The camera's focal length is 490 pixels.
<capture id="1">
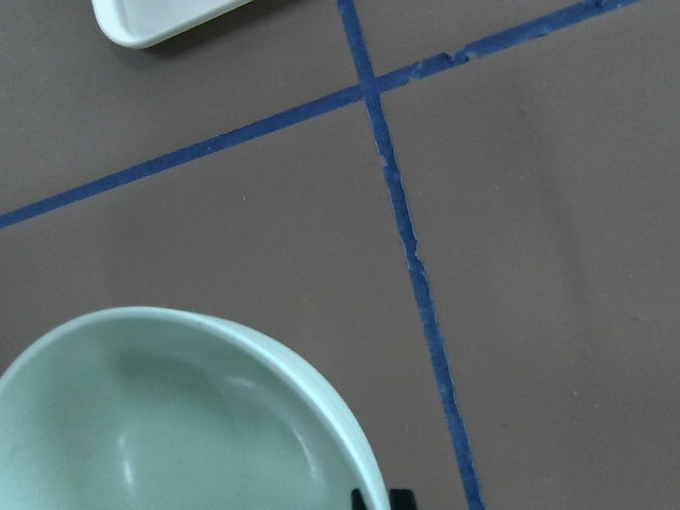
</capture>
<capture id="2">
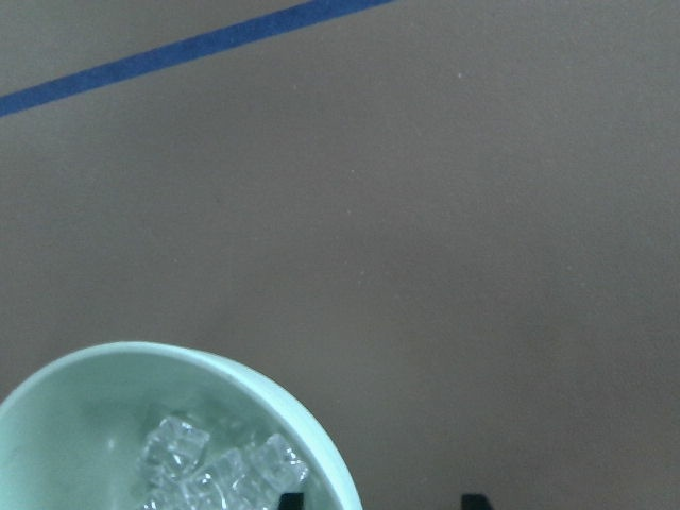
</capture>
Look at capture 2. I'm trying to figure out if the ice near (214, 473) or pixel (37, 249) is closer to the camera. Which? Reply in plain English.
The ice near (214, 473), I think.
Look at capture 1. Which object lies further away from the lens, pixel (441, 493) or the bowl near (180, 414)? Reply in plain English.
Pixel (441, 493) is more distant.
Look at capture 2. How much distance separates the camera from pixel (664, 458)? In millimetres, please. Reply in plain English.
Approximately 155 mm.
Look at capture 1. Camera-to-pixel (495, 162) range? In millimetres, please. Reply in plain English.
Maybe 279 mm.
